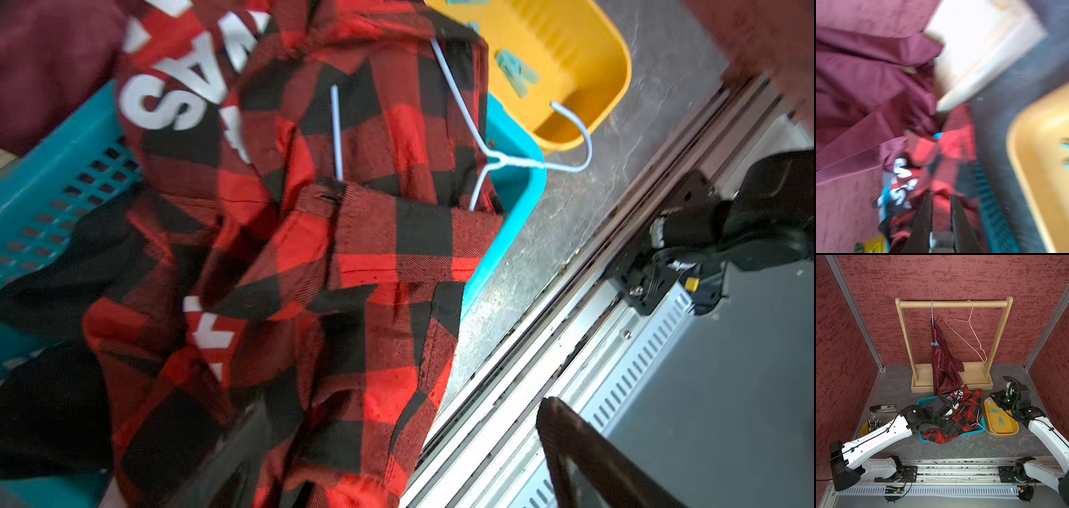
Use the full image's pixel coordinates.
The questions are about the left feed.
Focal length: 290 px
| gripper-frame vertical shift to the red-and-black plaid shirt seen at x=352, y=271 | 1.2 cm up |
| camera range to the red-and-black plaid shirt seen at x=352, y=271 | 14.8 cm |
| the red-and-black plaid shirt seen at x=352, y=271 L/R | left |
